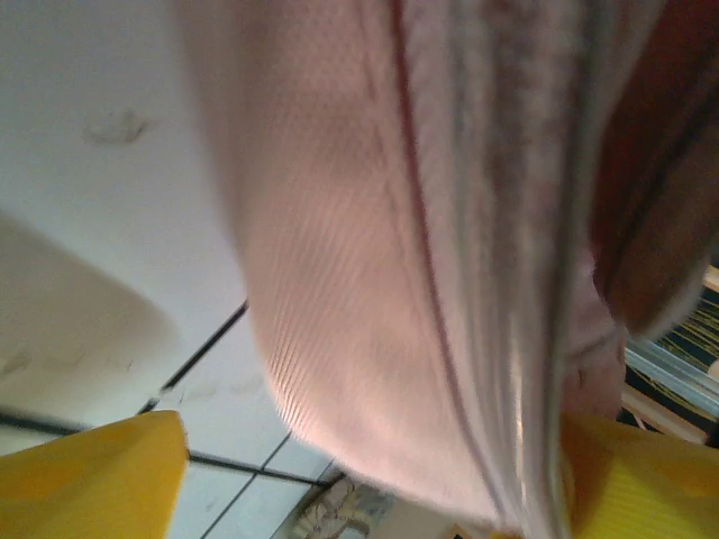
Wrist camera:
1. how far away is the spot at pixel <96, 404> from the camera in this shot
0.100 metres.
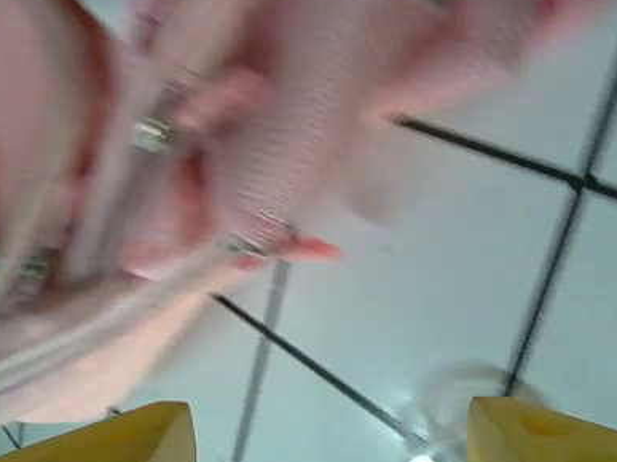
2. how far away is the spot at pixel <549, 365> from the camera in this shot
0.181 metres.
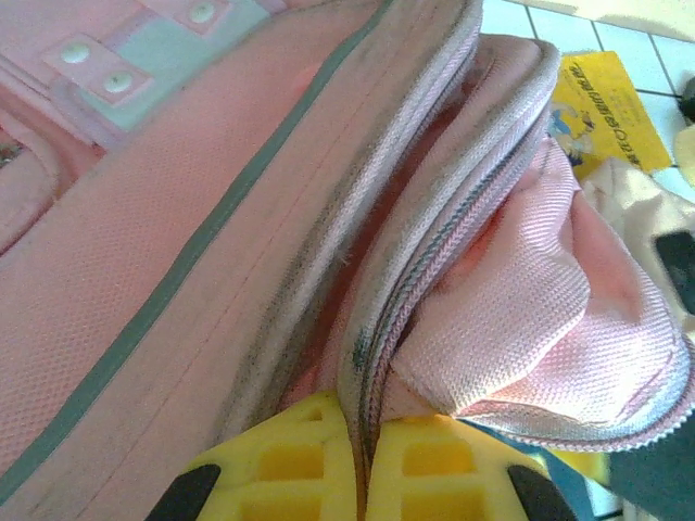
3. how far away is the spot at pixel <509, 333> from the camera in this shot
0.076 metres.
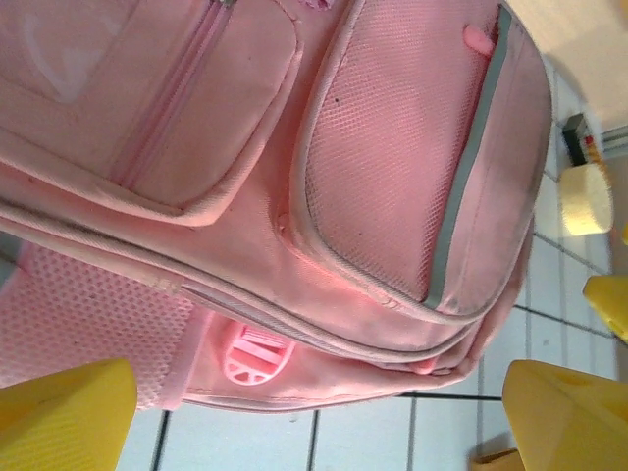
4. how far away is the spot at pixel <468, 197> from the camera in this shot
0.208 metres.
